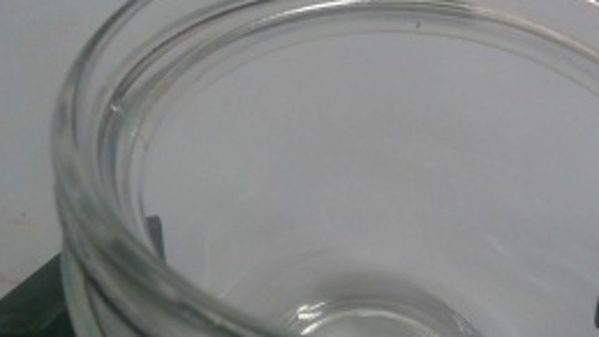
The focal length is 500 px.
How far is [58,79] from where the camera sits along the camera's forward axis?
0.797 ft

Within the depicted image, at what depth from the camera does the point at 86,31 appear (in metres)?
0.272

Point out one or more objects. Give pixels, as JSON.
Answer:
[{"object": "clear glass jar", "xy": [426, 234]}]

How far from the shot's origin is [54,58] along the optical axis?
0.255 m

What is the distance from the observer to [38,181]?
0.646 feet
